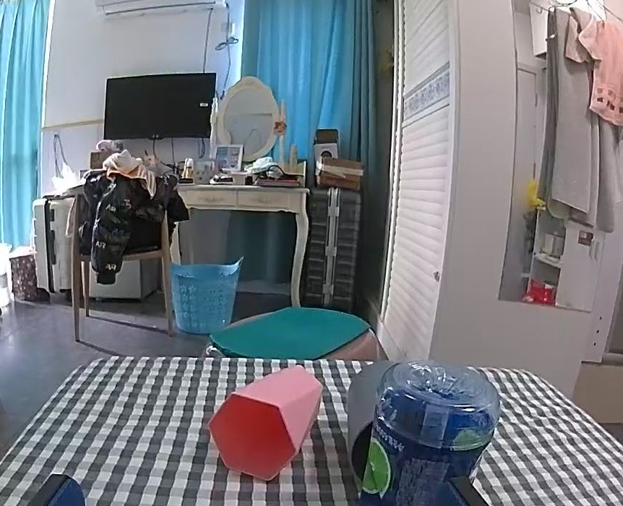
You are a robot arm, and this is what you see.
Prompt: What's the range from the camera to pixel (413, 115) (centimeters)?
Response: 183 centimeters

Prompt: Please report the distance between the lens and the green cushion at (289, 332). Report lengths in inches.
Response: 30 inches

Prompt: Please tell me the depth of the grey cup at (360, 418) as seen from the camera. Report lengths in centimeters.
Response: 29 centimeters

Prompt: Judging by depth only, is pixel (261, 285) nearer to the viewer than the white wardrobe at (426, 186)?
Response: no

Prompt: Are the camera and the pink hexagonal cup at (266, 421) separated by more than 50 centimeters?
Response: no

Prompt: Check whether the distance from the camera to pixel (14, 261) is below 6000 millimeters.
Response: yes

